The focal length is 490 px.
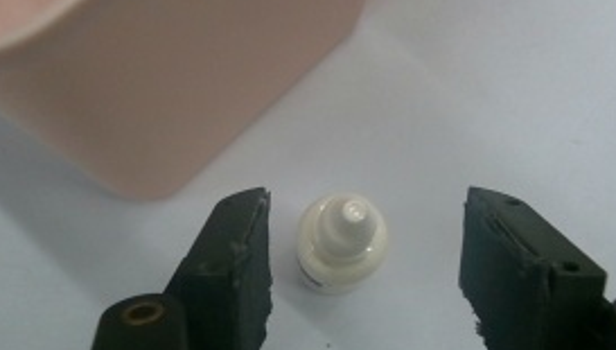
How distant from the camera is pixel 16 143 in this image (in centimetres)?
22.1

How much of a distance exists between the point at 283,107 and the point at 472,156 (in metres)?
0.090

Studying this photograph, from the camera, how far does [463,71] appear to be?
0.237 m

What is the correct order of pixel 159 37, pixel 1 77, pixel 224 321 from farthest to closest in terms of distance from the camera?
pixel 159 37 → pixel 1 77 → pixel 224 321

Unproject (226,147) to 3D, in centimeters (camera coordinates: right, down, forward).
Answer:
(-3.6, -1.2, 22.2)

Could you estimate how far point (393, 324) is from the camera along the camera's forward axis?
20.0 centimetres

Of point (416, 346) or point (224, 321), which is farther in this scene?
point (416, 346)

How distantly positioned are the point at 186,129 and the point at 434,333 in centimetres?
12.8

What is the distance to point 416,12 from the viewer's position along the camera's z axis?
0.246 metres

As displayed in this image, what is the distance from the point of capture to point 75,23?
0.100m

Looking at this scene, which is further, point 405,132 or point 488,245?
point 405,132

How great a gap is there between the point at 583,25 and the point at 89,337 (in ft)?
0.892

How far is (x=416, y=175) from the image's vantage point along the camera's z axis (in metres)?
0.220

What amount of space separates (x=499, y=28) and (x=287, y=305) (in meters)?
0.170

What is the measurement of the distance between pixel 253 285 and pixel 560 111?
0.665 feet

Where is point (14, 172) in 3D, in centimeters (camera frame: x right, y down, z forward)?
(-12.7, -0.1, 21.7)

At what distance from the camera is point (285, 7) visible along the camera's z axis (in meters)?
0.167

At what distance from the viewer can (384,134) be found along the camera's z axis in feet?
0.741

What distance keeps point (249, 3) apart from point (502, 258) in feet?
0.343

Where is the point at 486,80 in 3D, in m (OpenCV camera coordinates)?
(0.086, -0.045, 0.235)

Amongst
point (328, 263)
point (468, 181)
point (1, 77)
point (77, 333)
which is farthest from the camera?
point (468, 181)

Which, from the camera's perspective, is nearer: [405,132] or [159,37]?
[159,37]

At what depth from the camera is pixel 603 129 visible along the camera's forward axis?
9.00 inches
